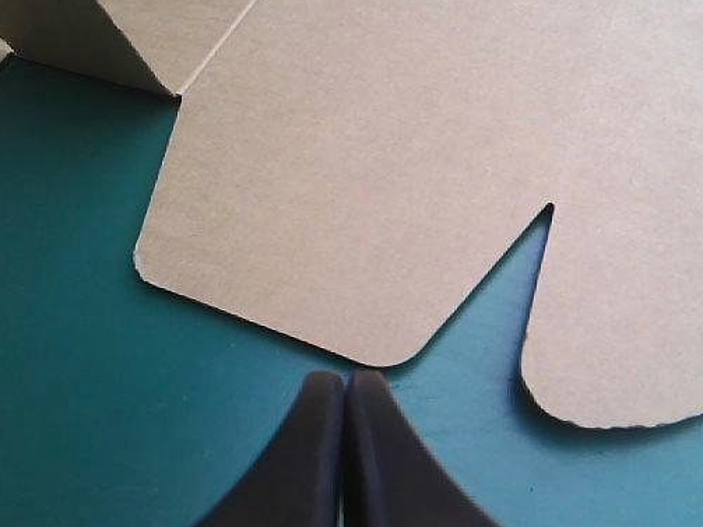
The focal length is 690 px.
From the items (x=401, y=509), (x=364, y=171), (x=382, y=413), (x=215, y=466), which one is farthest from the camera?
(x=364, y=171)

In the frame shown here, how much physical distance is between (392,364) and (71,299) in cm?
12.9

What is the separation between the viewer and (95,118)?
1.069 feet

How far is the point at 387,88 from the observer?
338mm

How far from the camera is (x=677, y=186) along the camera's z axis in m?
0.308

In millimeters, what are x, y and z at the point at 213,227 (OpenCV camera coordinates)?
(-59, -16, 293)

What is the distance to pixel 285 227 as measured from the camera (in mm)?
293

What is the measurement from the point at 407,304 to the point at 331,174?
7.3 centimetres

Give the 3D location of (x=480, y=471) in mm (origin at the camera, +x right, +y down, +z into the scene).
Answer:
(44, 71, 240)

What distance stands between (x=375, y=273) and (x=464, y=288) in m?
0.036

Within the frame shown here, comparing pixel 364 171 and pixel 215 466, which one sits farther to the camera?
pixel 364 171

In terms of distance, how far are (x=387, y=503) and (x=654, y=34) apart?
353 mm

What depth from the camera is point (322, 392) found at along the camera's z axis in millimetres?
109

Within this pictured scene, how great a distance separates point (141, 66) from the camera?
0.309 meters

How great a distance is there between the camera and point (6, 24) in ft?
1.022

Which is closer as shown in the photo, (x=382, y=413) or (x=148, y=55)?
(x=382, y=413)

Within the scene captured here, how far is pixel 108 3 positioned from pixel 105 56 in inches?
3.20

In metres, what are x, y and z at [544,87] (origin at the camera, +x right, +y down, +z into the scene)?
(0.095, -0.087, 0.340)

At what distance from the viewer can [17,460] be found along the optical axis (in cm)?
24.1

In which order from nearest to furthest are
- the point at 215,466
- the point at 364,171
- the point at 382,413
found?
the point at 382,413 < the point at 215,466 < the point at 364,171

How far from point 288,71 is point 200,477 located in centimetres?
20.1

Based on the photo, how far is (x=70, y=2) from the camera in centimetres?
27.3

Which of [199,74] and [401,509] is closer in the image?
[401,509]
